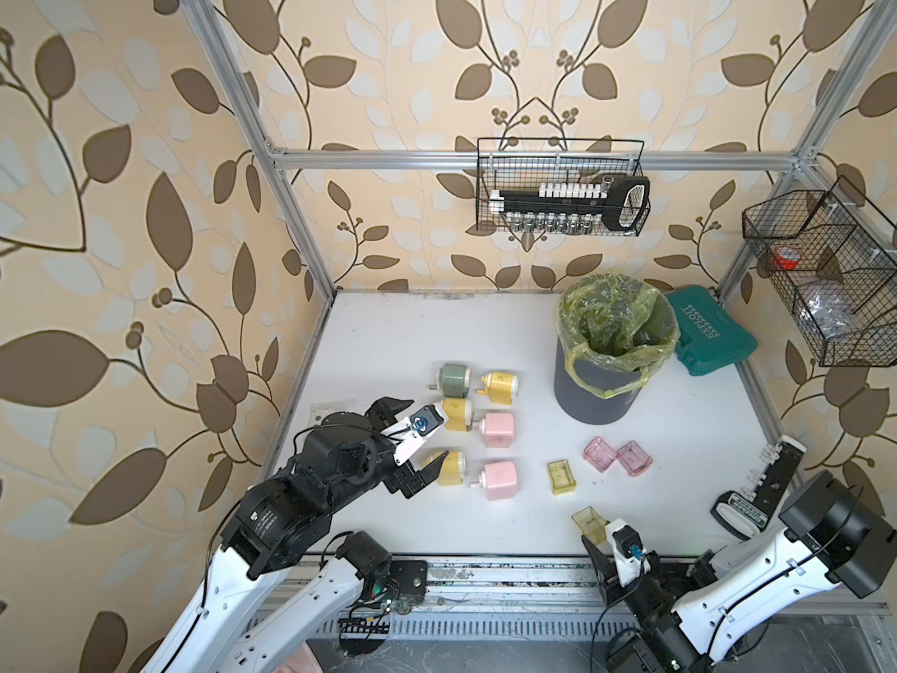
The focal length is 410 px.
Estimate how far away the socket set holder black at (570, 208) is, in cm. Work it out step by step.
Endpoints: (569, 182), (571, 234)
True span ≈ 11.3 cm
Span in pixels = √((571 − 569)² + (234 − 182)²) = 52 px
Depth = focal length × true span ÷ span in pixels = 410 × 11.3 ÷ 52 = 89.1 cm
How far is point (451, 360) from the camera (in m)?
1.049
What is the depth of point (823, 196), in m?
0.834
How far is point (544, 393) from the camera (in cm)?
101.2
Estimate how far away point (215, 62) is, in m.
0.773
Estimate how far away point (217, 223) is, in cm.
79.5
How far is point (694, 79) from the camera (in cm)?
81.9
